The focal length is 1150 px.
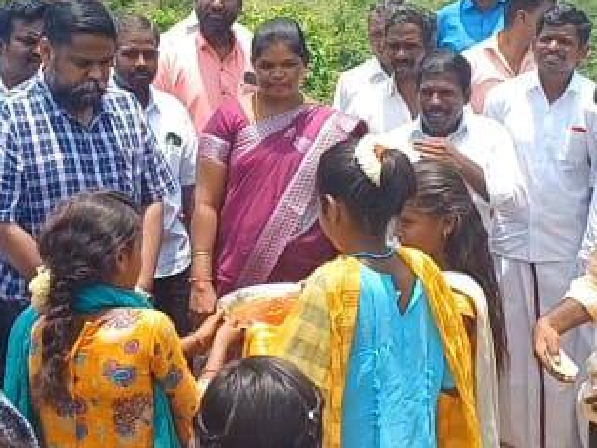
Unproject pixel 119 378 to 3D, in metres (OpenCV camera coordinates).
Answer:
(-0.40, 0.34, 2.57)

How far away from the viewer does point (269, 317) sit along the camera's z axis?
3.05 m

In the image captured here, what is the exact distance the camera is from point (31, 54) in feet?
14.9

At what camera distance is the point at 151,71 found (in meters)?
4.41

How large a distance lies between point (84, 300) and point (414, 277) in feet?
2.54

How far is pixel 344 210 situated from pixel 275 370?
64 cm

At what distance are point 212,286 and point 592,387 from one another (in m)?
1.46

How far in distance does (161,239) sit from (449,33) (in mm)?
2708

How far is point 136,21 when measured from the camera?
14.6 feet

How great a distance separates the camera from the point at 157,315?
261 cm

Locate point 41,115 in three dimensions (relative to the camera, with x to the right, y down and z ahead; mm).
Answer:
(-777, -328, 3447)

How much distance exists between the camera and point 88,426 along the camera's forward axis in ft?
8.62

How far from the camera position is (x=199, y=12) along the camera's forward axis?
5.02 metres

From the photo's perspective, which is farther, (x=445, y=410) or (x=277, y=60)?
(x=277, y=60)

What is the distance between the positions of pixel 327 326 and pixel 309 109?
1400mm

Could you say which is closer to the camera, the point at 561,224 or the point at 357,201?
the point at 357,201

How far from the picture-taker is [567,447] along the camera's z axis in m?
4.68

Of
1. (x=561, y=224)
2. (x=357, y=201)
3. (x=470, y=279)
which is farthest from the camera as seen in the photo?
(x=561, y=224)

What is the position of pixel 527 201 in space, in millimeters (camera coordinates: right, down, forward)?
(862, -87, 4384)

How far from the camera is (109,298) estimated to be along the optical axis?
2.60m

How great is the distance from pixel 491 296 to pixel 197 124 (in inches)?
72.7

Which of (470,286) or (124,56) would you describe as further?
(124,56)

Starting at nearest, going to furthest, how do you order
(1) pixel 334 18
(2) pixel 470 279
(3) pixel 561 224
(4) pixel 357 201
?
(4) pixel 357 201, (2) pixel 470 279, (3) pixel 561 224, (1) pixel 334 18
